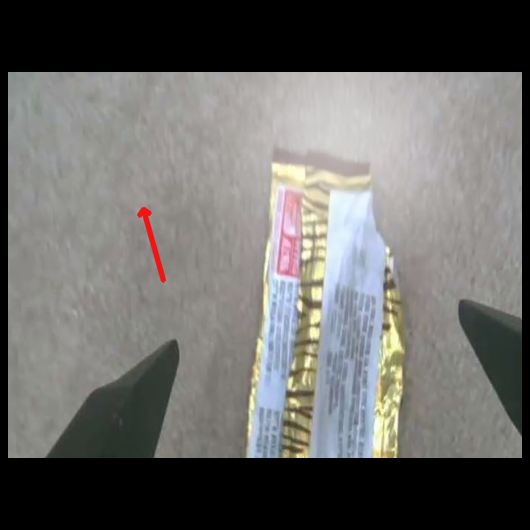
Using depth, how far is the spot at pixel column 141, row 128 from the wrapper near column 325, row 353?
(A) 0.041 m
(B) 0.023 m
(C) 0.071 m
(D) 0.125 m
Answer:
D
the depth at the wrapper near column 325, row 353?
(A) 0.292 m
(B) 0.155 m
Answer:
B
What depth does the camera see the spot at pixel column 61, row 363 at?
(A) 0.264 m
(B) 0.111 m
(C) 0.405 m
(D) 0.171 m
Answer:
D
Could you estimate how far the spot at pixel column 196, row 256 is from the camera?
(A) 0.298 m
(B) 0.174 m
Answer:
B
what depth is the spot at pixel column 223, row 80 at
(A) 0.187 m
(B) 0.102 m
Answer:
A
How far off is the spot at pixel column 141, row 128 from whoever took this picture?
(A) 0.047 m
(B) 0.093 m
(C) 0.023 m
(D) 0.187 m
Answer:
D
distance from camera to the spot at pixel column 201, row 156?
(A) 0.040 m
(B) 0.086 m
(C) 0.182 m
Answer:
C
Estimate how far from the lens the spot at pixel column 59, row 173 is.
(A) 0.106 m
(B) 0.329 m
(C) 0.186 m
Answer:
C
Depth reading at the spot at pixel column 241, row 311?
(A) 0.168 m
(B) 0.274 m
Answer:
A
